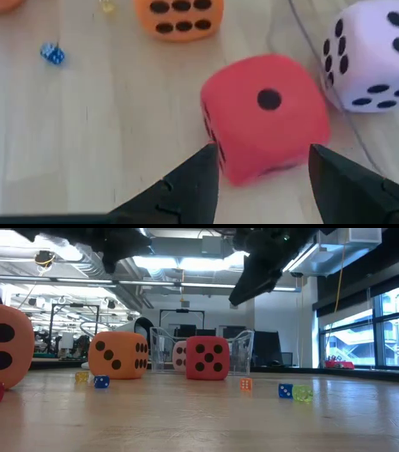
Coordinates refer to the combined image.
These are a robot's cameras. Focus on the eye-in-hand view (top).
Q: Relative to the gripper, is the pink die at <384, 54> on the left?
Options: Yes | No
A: No
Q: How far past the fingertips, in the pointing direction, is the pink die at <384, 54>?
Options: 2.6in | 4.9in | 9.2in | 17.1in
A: 4.9in
